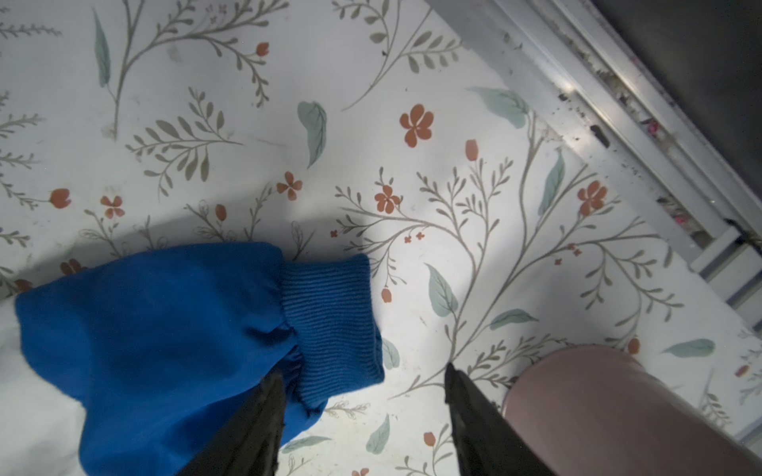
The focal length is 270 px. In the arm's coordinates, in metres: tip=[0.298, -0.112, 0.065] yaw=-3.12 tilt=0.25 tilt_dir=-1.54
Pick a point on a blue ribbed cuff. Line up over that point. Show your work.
Blue ribbed cuff: pixel (330, 322)
Spot straight below the gripper: (373, 338)
Offset right in the image ≈ -0.020 m
Offset up in the image ≈ 0.007 m
Image right, in the arm's axes = (cos(yaw), sin(yaw)) = (cos(-3.12), sin(-3.12)) = (-1.000, -0.022)
Image up, in the arm's axes = (-sin(yaw), cos(yaw)) = (0.022, -1.000)
Move = offset right × image right + offset up × image up = -0.020 × (-1.000, -0.022) + 0.007 × (0.022, -1.000) = (0.020, -0.007) m
Goal = tip + move = (0.298, -0.112) + (0.020, -0.007) = (0.318, -0.119) m
Length of the move = √(0.020² + (-0.007)²) = 0.021 m
Lined up before the move (within 0.02 m)? 0.021 ≥ 0.02, so no
